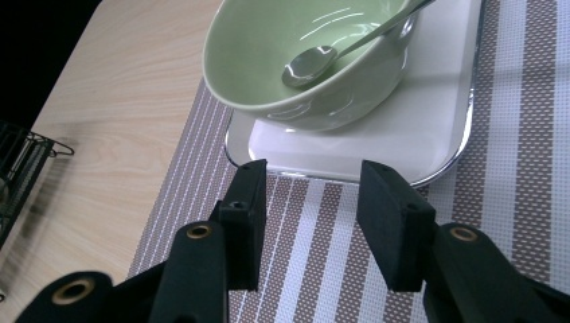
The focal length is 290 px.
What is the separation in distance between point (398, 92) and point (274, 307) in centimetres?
14.2

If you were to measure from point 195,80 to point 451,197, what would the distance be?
260 millimetres

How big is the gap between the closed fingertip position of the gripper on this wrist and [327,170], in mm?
66

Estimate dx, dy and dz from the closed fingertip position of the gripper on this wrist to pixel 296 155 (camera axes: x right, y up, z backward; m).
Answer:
(-0.001, 0.010, -0.081)

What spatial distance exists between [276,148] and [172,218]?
0.11 metres

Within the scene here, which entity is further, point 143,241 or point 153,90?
point 153,90

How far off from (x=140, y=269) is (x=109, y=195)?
114 mm

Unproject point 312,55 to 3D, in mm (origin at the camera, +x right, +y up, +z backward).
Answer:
(18, 69, -191)

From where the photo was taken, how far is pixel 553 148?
123mm

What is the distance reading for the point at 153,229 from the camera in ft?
0.82

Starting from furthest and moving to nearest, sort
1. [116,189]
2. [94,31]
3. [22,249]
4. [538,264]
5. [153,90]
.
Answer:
[94,31]
[22,249]
[153,90]
[116,189]
[538,264]

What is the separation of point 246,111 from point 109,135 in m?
0.31

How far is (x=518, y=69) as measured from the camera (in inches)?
5.57

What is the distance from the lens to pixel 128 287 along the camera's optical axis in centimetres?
6.1

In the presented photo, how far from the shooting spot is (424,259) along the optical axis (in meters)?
0.07

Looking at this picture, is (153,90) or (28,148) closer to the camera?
(153,90)

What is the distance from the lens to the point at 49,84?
2.512 feet

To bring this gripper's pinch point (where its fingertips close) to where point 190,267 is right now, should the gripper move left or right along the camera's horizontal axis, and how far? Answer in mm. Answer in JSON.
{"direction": "left", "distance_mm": 27}

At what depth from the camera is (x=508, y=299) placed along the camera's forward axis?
0.161ft

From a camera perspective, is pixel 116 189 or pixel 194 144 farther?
pixel 116 189

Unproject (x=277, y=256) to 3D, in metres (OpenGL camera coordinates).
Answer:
(-0.004, -0.057, -0.176)

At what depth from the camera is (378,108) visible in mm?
173

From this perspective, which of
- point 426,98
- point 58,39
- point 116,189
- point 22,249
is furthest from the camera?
point 58,39

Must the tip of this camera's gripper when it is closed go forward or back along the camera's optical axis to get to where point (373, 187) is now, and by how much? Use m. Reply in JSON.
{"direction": "back", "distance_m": 0.023}

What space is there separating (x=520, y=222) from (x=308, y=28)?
0.16m

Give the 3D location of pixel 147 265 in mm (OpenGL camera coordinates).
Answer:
(-112, -85, -238)

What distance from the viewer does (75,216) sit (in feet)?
1.11
